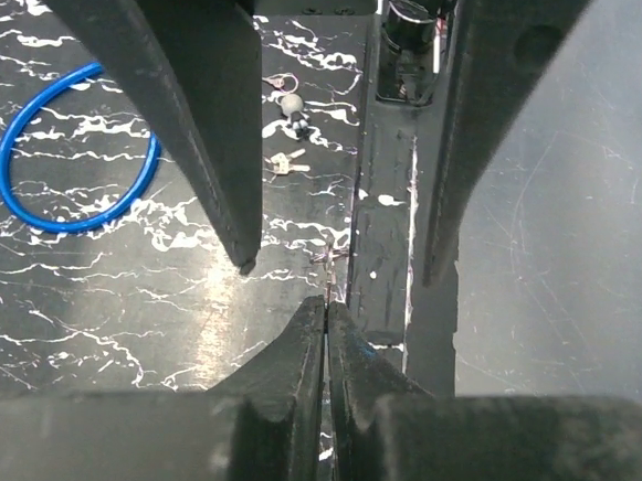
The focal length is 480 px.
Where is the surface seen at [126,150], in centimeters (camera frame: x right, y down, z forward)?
(-22.3, -10.3, 55.6)

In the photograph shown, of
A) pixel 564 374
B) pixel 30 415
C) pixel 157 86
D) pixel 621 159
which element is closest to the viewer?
pixel 30 415

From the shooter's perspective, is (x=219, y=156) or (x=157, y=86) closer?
(x=157, y=86)

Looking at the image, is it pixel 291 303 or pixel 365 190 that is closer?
pixel 291 303

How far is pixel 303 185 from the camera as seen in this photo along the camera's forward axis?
55.3 centimetres

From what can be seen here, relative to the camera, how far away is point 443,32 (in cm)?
58.7

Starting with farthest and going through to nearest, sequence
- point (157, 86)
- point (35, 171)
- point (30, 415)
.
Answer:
1. point (35, 171)
2. point (157, 86)
3. point (30, 415)

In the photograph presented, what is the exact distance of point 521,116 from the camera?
23.35 inches

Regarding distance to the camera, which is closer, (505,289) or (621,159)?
(505,289)

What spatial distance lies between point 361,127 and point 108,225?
0.31 m

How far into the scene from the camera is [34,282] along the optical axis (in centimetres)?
50.7

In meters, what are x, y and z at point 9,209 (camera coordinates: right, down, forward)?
(-0.340, -0.034, 0.526)

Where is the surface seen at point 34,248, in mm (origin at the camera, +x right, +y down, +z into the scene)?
(-308, 9, 518)

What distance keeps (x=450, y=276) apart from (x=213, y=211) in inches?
17.05

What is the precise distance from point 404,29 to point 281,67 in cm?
15.6

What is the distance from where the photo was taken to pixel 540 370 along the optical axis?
0.50m

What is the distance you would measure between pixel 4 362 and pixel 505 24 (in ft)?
1.82

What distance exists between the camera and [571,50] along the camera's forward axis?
2.060 ft

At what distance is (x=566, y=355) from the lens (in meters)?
0.51

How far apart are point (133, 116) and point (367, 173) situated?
0.931ft

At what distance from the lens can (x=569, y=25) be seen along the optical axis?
78 mm

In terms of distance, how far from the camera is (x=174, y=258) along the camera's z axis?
52.1cm

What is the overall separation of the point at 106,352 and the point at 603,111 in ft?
2.15
